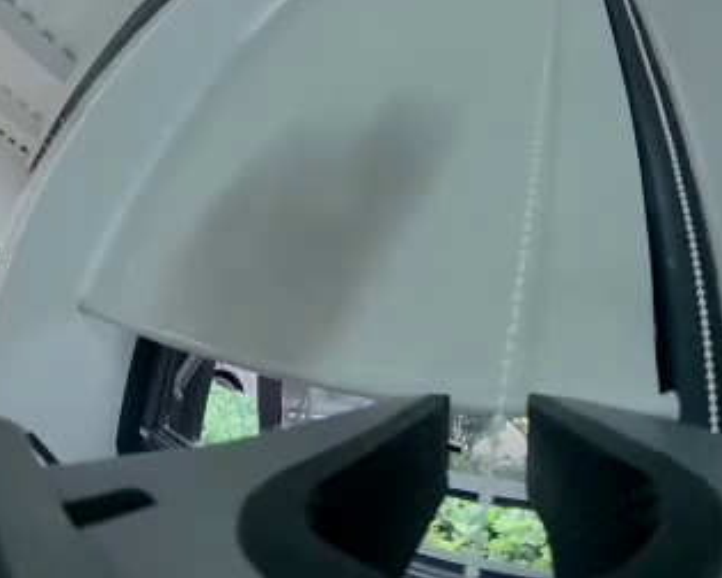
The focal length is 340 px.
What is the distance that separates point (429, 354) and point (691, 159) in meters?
0.268

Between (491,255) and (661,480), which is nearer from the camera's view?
(661,480)

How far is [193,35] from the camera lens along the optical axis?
59.6 cm

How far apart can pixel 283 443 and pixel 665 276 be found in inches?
10.46

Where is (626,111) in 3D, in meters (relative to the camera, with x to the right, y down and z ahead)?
(0.254, -0.175, 0.242)

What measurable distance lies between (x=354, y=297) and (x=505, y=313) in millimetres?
127

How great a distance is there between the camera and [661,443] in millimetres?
52

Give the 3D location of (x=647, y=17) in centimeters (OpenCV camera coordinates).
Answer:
(30.0, -30.6, 22.0)

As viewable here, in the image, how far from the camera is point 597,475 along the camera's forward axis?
0.062 metres

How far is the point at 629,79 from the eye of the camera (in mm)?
236

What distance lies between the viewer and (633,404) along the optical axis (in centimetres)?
19.1

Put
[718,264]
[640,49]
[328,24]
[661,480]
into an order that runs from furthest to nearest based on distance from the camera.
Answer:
[328,24] → [640,49] → [718,264] → [661,480]

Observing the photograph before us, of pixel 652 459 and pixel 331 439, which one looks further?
pixel 331 439

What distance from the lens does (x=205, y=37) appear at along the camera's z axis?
0.615m

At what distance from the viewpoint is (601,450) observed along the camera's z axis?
2.34 inches

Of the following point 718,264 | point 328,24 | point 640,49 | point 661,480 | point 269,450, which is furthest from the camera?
point 328,24

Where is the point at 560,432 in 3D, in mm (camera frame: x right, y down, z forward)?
(46, 38, 75)

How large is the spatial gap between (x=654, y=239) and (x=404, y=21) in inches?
19.65

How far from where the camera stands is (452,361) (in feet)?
0.814

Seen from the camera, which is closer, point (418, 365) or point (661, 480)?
point (661, 480)

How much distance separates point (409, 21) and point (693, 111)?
0.449 metres

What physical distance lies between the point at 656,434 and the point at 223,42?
88.5 cm

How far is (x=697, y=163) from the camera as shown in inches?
6.71
